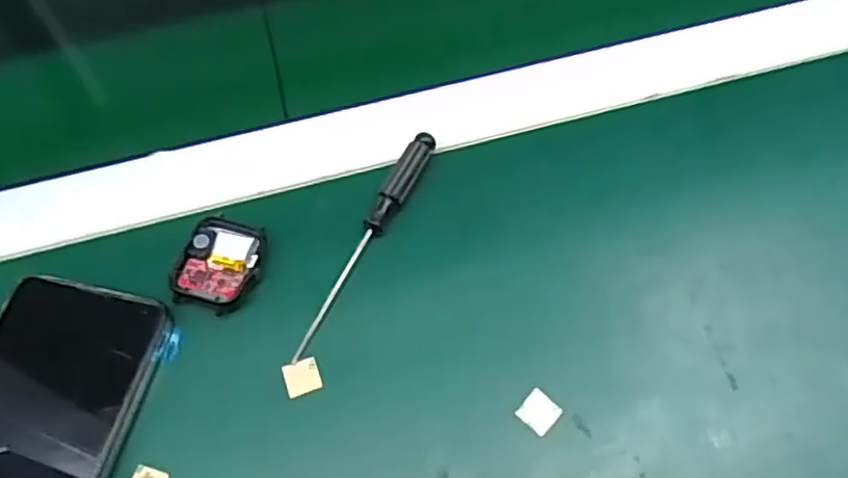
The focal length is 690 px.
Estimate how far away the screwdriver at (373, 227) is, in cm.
33.6
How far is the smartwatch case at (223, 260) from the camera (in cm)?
33.2
